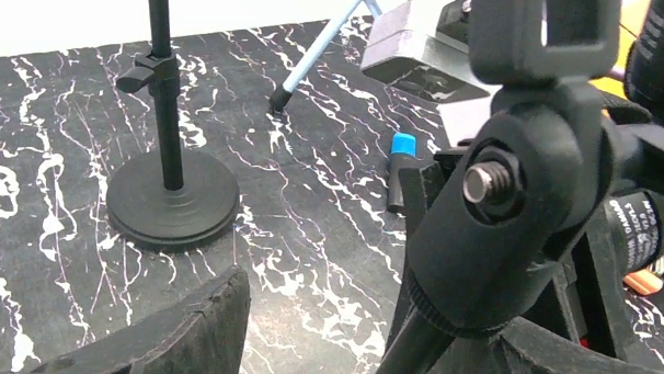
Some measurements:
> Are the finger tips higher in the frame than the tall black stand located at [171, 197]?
No.
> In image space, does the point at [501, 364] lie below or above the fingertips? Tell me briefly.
The point at [501, 364] appears below the fingertips in the picture.
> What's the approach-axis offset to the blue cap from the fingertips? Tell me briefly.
The blue cap: 309 millimetres.
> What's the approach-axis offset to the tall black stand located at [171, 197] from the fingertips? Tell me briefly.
The tall black stand located at [171, 197]: 190 millimetres.
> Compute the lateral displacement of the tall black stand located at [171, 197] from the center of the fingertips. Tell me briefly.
Maybe 145 millimetres left.
